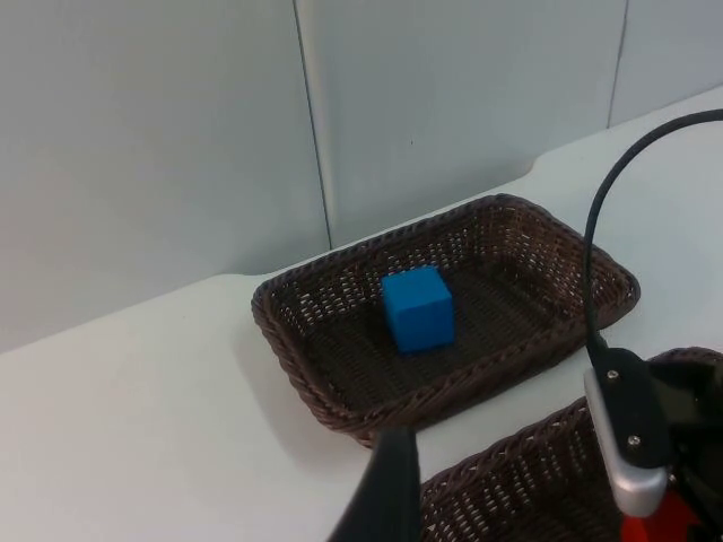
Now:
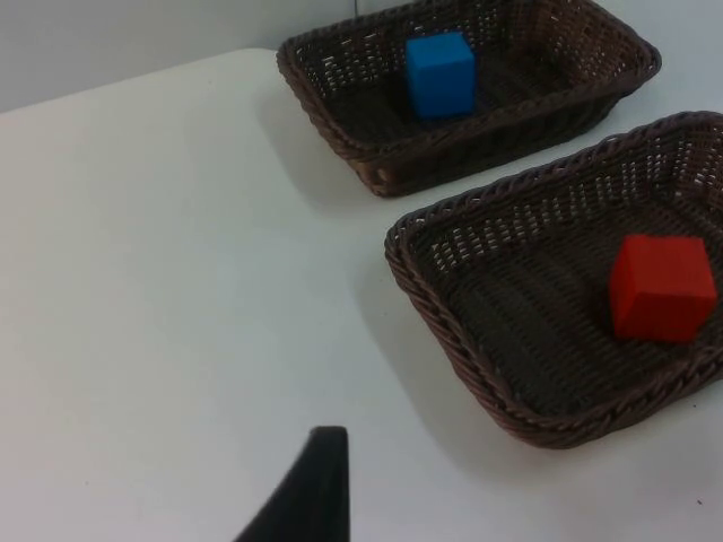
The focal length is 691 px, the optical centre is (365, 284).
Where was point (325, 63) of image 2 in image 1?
[301, 301]
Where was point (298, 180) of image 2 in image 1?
[280, 430]
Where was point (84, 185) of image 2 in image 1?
[51, 454]
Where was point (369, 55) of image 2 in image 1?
[345, 288]
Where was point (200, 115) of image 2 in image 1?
[175, 357]
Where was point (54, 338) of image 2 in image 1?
out of view
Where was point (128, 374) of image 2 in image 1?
out of view
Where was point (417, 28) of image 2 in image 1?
[391, 257]
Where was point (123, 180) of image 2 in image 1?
[94, 443]
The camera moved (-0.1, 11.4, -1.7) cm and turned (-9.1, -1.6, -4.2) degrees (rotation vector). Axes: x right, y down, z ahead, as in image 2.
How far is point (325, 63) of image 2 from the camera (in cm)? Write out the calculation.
Match in image 1: (301, 301)
Lens distortion: small
Without the rotation = (301, 301) rotated by (9.1, 1.6, 4.2) degrees = (323, 187)
Shift in y = 187 - 63 = 124 px
Pixels from centre = 187 - 284 = -97 px
Depth = (focal length * move down - pixels from centre * move ahead) / shift = (691 * 11.4 - (-97) * (-1.7)) / 124 = (7877.4 - 164.9) / 124 = 7712.5 / 124 = 62.2 cm
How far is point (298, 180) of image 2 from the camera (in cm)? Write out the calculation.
Match in image 1: (280, 430)
Lens distortion: small
Without the rotation = (280, 430) rotated by (9.1, 1.6, 4.2) degrees = (295, 312)
Shift in y = 312 - 180 = 132 px
Pixels from centre = 312 - 284 = 28 px
Depth = (focal length * move down - pixels from centre * move ahead) / shift = (691 * 11.4 - 28 * (-1.7)) / 132 = (7877.4 - (-47.6)) / 132 = 7925 / 132 = 60.0 cm
